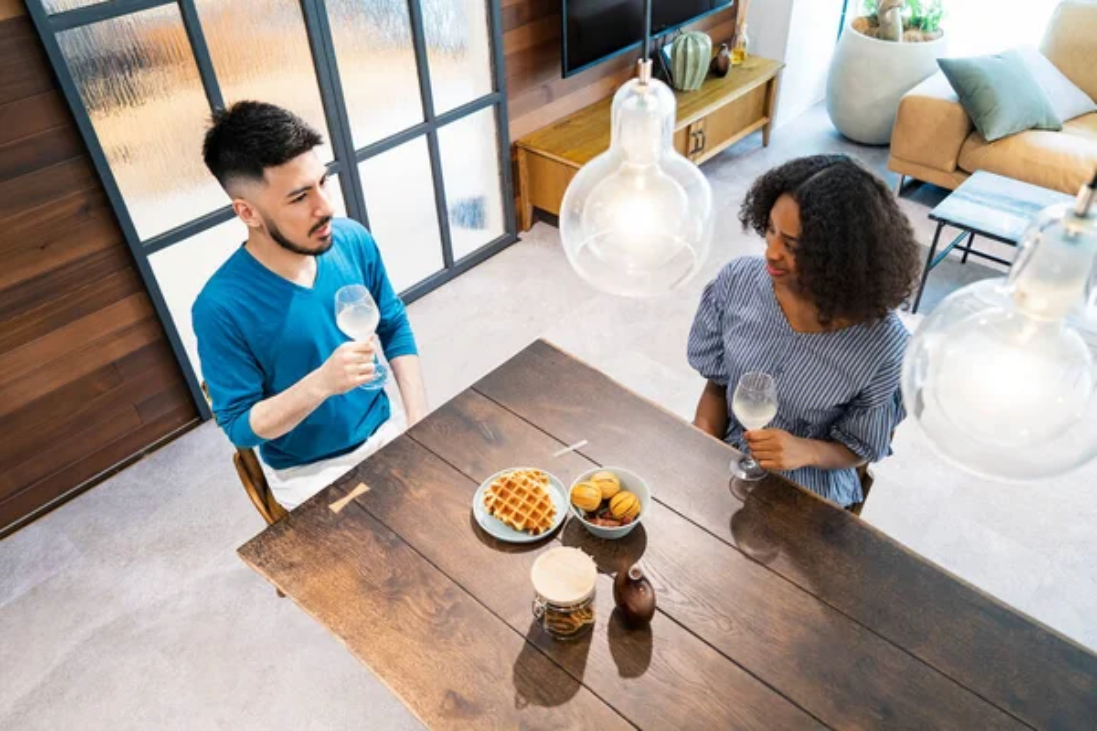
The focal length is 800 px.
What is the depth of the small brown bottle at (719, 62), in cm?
410.9
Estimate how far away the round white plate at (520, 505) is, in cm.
156.8
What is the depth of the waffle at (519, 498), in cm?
156.6
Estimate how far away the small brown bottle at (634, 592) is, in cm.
135.6
